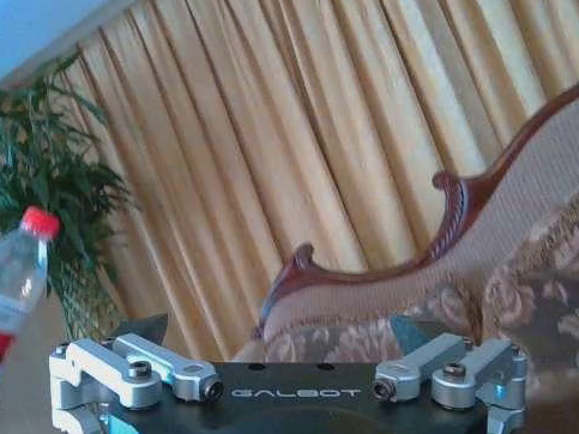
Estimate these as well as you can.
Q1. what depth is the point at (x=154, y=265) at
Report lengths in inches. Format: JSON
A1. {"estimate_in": 105.2}

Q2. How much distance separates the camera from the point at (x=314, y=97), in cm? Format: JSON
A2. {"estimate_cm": 225.0}

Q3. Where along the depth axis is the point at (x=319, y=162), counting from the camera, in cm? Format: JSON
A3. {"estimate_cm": 226.5}

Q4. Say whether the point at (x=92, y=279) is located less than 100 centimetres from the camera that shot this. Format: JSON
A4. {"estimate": false}

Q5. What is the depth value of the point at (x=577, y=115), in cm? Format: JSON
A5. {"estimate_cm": 145.2}

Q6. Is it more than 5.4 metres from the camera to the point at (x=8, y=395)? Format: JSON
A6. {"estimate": false}

